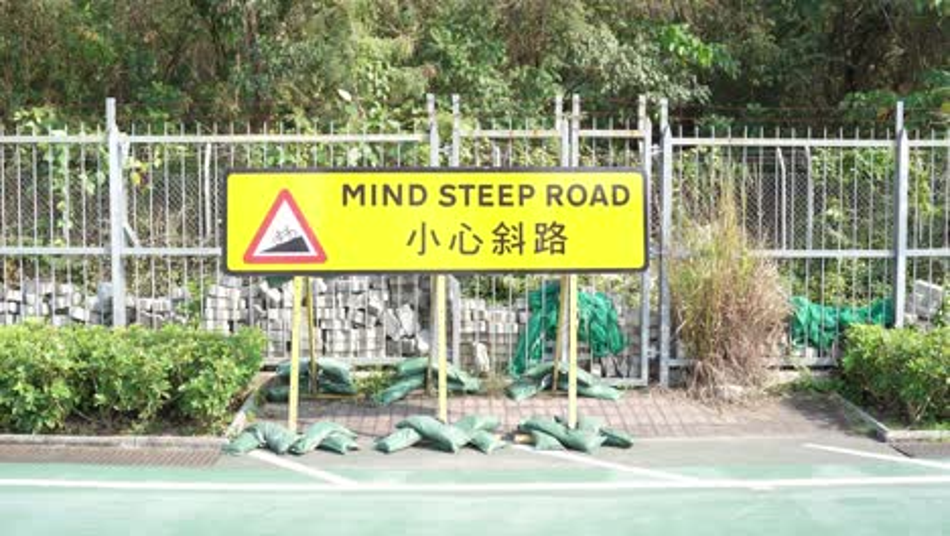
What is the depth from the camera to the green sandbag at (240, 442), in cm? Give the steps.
Edges: (224, 451), (256, 434)
True size across the view ≈ 24.3 cm
Size in pixels = √((256 - 224)² + (451 - 434)²) = 36 px
Focal length ≈ 1190 px
Distance from the camera = focal length × true size / size in pixels = 1190 × 24.3 / 36 = 803.2 cm
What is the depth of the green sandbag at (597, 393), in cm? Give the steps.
Edges: (577, 390), (622, 394)
True size across the view ≈ 36.0 cm
Size in pixels = √((622 - 577)² + (394 - 390)²) = 45 px
Distance from the camera = focal length × true size / size in pixels = 1190 × 36.0 / 45 = 952.0 cm
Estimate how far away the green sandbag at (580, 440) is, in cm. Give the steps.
Edges: (563, 436), (601, 444)
True size across the view ≈ 26.4 cm
Size in pixels = √((601 - 563)² + (444 - 436)²) = 39 px
Distance from the camera = focal length × true size / size in pixels = 1190 × 26.4 / 39 = 805.5 cm
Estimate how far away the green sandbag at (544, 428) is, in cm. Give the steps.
Edges: (521, 422), (567, 436)
True size across the view ≈ 33.9 cm
Size in pixels = √((567 - 521)² + (436 - 422)²) = 48 px
Distance from the camera = focal length × true size / size in pixels = 1190 × 33.9 / 48 = 840.4 cm
